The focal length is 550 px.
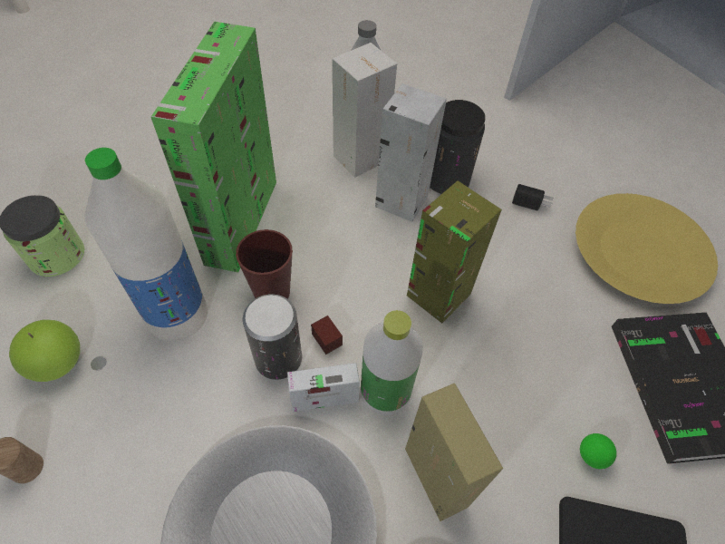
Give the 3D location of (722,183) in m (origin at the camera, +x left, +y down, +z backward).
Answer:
(-0.655, -0.161, -0.993)

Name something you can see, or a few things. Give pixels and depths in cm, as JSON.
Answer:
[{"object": "plate", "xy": [646, 248], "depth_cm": 89.6}, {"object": "box", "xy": [219, 141], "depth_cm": 67.6}, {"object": "jar", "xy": [42, 235], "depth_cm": 76.4}]

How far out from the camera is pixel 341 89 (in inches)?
33.75

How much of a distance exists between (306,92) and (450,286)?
0.578m

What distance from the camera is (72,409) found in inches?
28.24

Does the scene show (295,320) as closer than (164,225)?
No

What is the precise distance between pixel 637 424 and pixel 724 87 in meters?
0.810

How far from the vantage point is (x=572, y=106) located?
1104 millimetres

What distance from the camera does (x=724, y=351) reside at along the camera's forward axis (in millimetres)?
772

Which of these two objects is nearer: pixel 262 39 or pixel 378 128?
pixel 378 128

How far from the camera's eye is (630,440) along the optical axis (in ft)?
2.357

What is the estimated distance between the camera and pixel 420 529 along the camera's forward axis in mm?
649

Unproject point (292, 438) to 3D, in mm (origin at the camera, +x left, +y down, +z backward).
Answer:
(88, 209, -688)

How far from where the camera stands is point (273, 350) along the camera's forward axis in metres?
0.673

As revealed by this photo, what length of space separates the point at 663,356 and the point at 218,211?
0.645 metres

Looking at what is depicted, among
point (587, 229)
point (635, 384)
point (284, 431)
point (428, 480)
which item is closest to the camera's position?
point (428, 480)

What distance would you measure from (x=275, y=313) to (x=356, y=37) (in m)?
0.795

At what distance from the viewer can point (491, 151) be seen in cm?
102.1
